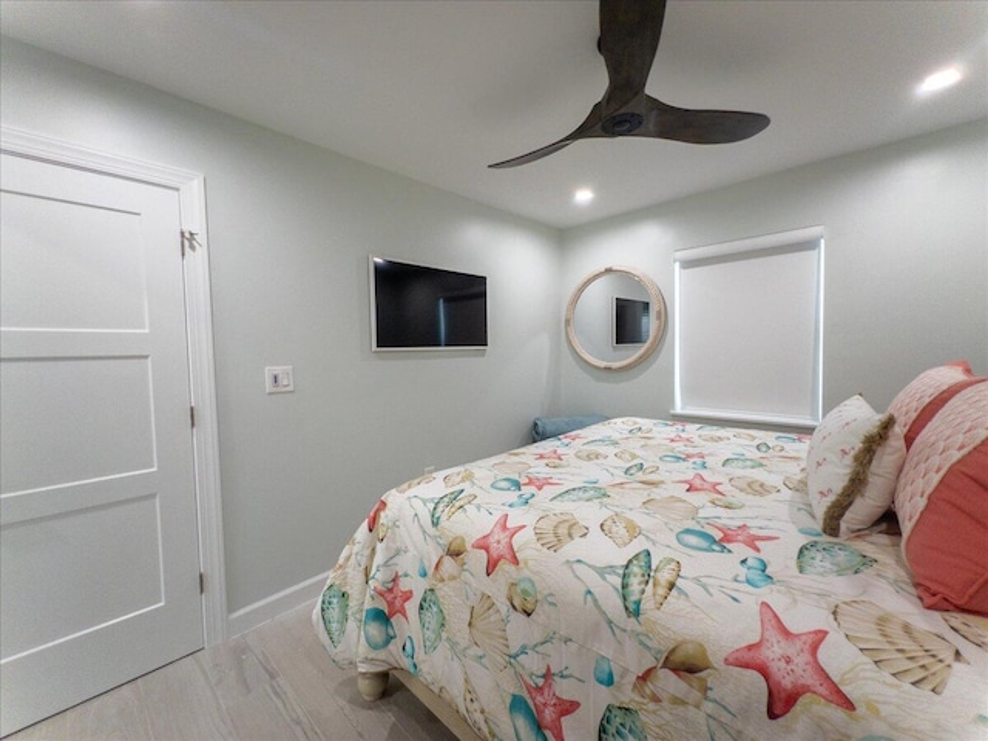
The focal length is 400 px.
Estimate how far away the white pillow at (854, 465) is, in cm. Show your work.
Opposite edges: (854, 395), (854, 532)
Physical size: about 33.1 cm
Size in pixels = 532 - 395 = 137 px
Depth = focal length * physical size / size in pixels = 400 * 33.1 / 137 = 96.6 cm
